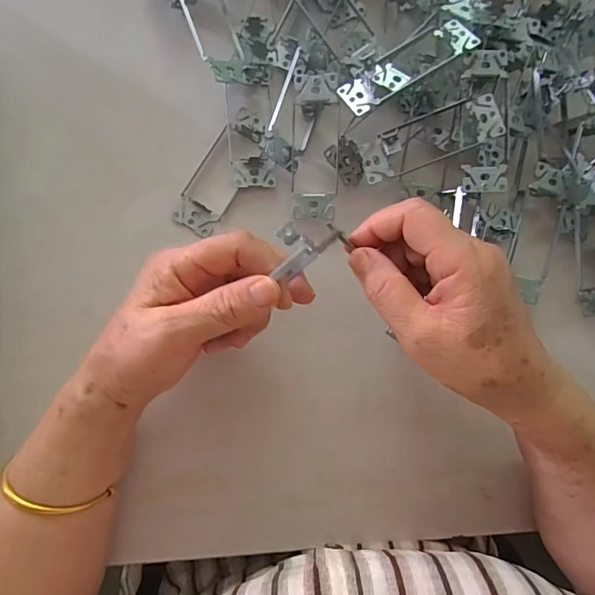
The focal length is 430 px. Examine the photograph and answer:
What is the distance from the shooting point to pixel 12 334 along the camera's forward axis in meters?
0.33

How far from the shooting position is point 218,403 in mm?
332

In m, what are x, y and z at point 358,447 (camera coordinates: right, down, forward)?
(0.048, 0.117, 0.334)

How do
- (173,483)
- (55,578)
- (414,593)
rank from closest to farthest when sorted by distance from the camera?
(414,593) < (55,578) < (173,483)

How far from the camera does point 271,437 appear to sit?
1.093ft

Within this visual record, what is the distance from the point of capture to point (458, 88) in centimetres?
33.0

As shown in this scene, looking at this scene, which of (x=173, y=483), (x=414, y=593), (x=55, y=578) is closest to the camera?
(x=414, y=593)

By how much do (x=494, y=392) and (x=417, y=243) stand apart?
9.0cm

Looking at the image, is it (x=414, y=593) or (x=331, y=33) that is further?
(x=331, y=33)

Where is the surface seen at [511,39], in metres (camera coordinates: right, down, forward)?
(0.166, -0.200, 0.333)

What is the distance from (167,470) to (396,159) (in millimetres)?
298

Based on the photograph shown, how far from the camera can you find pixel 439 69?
1.049ft

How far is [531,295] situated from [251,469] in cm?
25.7

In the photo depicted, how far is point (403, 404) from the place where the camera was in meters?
0.34

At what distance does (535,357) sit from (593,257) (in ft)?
0.57

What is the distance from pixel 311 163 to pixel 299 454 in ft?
0.76

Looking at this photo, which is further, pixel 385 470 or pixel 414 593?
pixel 385 470

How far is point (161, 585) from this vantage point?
0.36 metres

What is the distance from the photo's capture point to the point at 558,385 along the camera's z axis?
0.23 m

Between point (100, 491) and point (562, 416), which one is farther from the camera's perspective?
point (100, 491)

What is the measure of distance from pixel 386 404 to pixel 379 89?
0.794 ft

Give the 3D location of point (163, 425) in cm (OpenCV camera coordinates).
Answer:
(-10.1, 9.7, 32.6)

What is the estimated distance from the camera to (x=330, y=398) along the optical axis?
337 mm
